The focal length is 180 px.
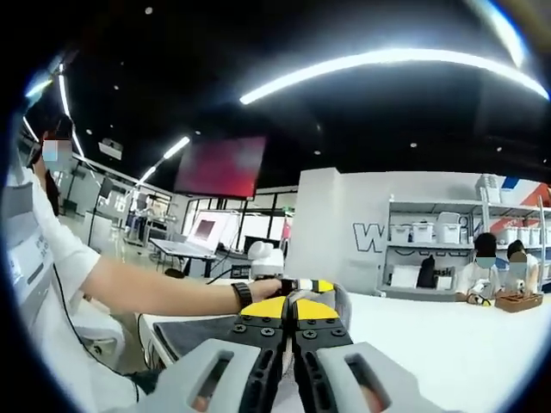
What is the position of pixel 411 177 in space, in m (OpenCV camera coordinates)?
(2.125, -0.641, 2.501)

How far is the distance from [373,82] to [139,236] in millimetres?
6689

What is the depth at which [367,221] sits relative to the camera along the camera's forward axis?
9.100 feet

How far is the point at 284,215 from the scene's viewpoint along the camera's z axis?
4.273 metres

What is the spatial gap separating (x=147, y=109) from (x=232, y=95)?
187.2cm

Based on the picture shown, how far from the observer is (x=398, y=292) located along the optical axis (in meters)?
2.175

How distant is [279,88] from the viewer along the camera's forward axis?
1.583 metres

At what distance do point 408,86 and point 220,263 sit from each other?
3.457 meters

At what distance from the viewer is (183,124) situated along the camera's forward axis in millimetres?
2729

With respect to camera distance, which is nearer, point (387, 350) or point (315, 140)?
point (387, 350)

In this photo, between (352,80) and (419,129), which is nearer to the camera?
(352,80)

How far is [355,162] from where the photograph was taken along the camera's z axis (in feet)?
9.926

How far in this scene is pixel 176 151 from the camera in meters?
3.450

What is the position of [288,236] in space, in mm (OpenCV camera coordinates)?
(58, 374, 3259)

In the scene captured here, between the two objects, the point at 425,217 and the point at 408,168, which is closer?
the point at 425,217

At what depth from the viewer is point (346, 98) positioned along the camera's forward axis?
1.864 metres

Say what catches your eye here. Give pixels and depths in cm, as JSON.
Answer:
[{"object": "laptop", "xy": [194, 241], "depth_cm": 93.9}, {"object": "dark cloth", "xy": [194, 333], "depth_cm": 27.4}]

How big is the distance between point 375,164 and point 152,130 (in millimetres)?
4578
